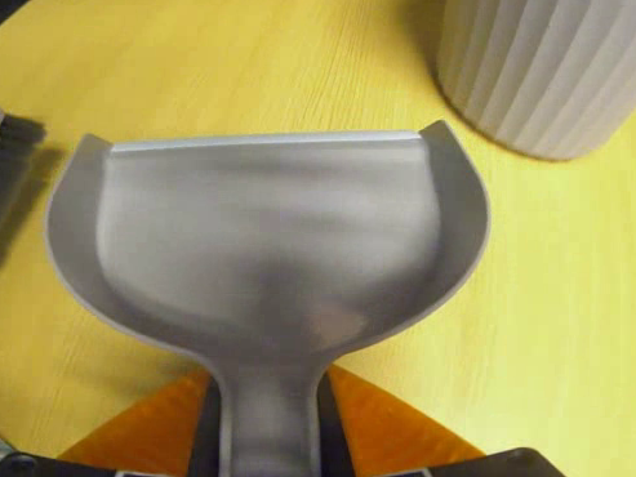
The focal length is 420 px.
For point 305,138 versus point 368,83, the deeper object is point 368,83.
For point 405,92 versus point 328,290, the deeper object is point 405,92.
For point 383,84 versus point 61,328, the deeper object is point 383,84.
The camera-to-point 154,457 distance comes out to 0.088 metres.
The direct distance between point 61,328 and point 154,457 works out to 0.205 metres.
